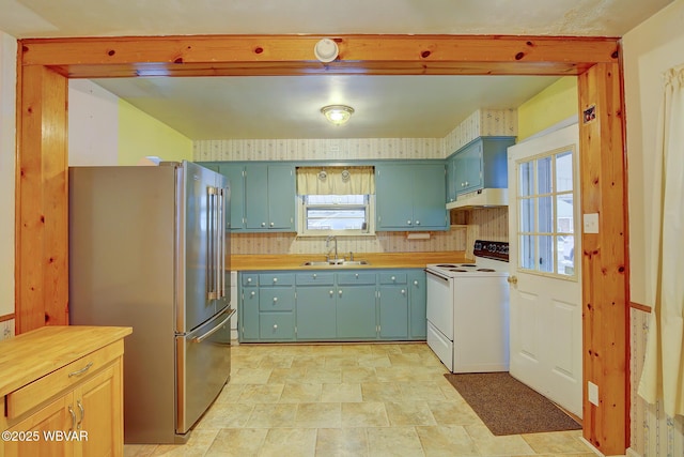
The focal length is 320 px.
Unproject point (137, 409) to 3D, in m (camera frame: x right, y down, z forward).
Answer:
(-1.27, 1.12, 1.99)

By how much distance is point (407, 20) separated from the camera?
1.64 meters

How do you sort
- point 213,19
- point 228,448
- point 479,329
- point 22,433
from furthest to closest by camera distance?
point 479,329, point 228,448, point 213,19, point 22,433

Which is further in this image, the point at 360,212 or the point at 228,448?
the point at 360,212

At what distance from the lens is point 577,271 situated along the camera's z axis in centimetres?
221

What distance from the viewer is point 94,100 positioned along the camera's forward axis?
2.45 m

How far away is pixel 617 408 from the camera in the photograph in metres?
1.77

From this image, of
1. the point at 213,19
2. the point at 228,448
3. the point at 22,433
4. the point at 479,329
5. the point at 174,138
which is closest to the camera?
the point at 22,433

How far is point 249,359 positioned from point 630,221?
3301 mm

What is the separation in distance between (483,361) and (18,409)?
10.2ft

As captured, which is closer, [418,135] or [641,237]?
[641,237]

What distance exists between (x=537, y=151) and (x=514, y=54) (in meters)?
1.06

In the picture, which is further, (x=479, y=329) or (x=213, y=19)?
(x=479, y=329)

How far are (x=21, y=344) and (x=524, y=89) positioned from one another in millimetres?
3648

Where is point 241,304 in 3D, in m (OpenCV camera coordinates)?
(-1.16, 0.87, 3.69)

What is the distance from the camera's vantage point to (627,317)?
1777 millimetres

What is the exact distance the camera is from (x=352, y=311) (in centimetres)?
370

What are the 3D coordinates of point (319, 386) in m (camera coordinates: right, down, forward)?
(-0.19, 1.33, 2.71)

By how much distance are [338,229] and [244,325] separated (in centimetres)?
166

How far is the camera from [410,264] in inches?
152

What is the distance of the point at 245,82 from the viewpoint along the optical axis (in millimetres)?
2486

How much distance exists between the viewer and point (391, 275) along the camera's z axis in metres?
3.72

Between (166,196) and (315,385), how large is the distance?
6.26ft
